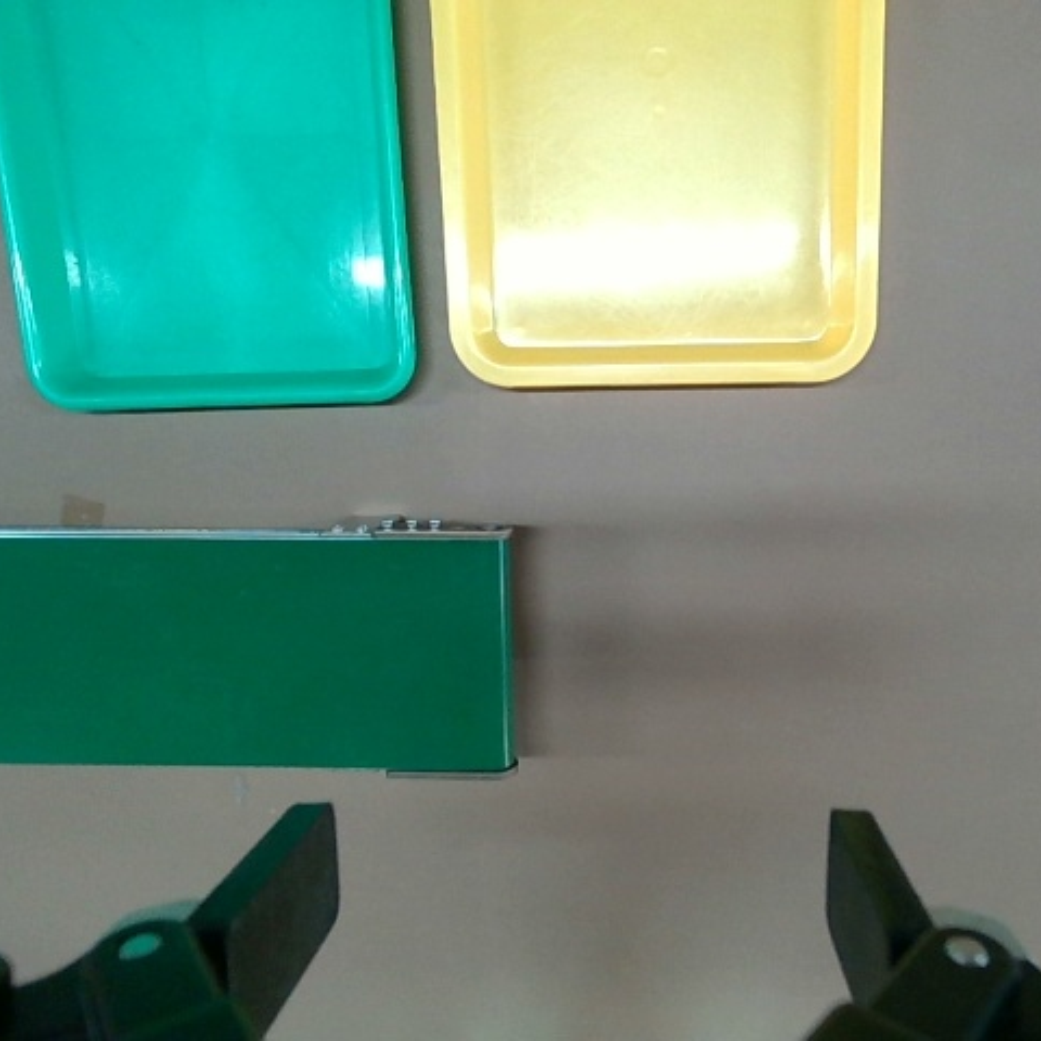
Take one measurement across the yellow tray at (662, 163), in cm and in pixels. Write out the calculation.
True size ≈ 26.2 cm
Edges: (443, 194), (877, 194)
Apparent size = 877 − 443 = 434 px
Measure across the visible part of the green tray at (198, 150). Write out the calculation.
True size ≈ 24.8 cm
Edges: (2, 206), (401, 194)
Apparent size = √((401 − 2)² + (206 − 194)²) = 399 px
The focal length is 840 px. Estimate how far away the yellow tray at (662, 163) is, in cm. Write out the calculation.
Distance from the camera = focal length × true size ÷ apparent size = 840 × 26.2 ÷ 434 = 50.7 cm
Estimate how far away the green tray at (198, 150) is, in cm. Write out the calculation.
Distance from the camera = focal length × true size ÷ apparent size = 840 × 24.8 ÷ 399 = 52.2 cm
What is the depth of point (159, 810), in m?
0.61
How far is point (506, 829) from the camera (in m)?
0.61
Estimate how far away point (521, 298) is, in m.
0.54
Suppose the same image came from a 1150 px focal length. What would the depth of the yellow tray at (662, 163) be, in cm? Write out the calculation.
Distance from the camera = focal length × true size ÷ apparent size = 1150 × 26.2 ÷ 434 = 69.4 cm
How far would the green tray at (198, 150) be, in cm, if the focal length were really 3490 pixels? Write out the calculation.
Distance from the camera = focal length × true size ÷ apparent size = 3490 × 24.8 ÷ 399 = 216.9 cm
